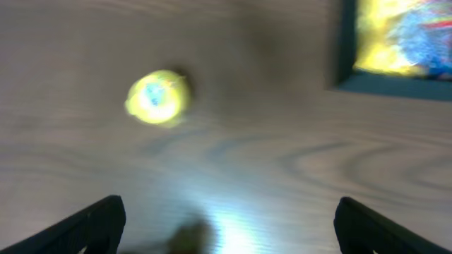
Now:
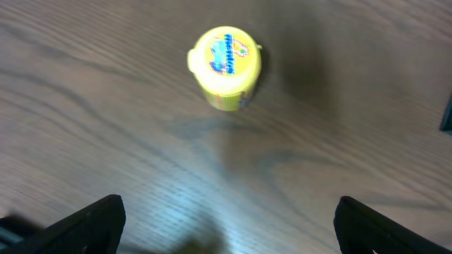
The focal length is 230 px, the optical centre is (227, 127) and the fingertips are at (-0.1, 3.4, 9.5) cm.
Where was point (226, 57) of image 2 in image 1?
[151, 98]
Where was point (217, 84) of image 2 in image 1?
[155, 117]
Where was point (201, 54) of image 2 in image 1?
[134, 101]
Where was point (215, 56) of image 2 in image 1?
[144, 100]
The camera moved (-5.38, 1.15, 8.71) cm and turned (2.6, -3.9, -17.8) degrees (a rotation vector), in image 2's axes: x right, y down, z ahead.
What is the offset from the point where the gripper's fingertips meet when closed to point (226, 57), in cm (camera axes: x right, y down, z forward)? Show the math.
In image 1: (151, 98)
Lens distortion: small
With the camera's turn undone = (151, 98) rotated by (-2.6, 3.9, 17.8) degrees = (179, 90)
Disparity in x = 179 - 226 = -47 px
Pixels from centre = 179 - 227 = -48 px
Depth = (focal length * move right - pixels from centre * move ahead) / disparity = (230 * (-5.38) - (-48) * 8.71) / (-47) = (-1237.4 - (-418.08)) / (-47) = -819.32 / (-47) = 17.4 cm
Right of the camera = (x - centre x) * depth / focal length = (226 - 227) * 17.4 / 230 = -0.1 cm
Down from the camera = (y - centre y) * depth / focal length = (57 - 127) * 17.4 / 230 = -5.3 cm
Offset = (right, down, depth) - fingertips = (-0.1, -5.3, 17.4) - (-0.1, 3.4, 9.5) = (0.0, -8.7, 7.9) cm
Would closing now pinch that exact spot? no
